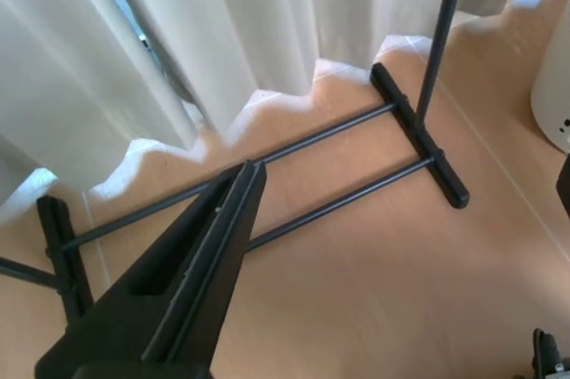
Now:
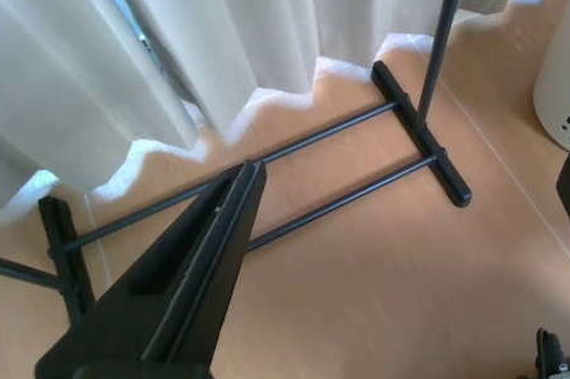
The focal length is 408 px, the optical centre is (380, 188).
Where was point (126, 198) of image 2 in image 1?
[124, 198]
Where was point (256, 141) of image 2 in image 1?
[255, 142]
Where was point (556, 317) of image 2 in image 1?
[553, 318]
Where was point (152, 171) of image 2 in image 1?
[151, 171]
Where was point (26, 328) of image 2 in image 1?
[23, 327]
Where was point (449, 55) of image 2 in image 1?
[448, 57]
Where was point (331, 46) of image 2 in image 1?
[330, 48]
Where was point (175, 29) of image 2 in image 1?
[175, 29]
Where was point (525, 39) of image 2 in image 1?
[523, 42]
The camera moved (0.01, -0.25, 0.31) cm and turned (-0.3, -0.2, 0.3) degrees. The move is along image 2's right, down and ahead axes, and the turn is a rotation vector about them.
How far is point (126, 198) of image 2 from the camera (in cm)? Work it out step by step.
Match in image 1: (124, 198)
Lens distortion: small
Corrected for the turn = (124, 198) rotated by (0.3, 0.2, -0.3) degrees = (126, 197)
Shift in y = 197 − 198 = -1 px, too small to triangulate
Depth by eye ≈ 85.6 cm
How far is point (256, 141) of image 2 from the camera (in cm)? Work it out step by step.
Match in image 1: (255, 142)
Lens distortion: small
Corrected for the turn = (255, 142) rotated by (0.3, 0.2, -0.3) degrees = (256, 141)
Shift in x = 256 − 256 = 0 px, too small to triangulate
Depth by eye ≈ 93.0 cm
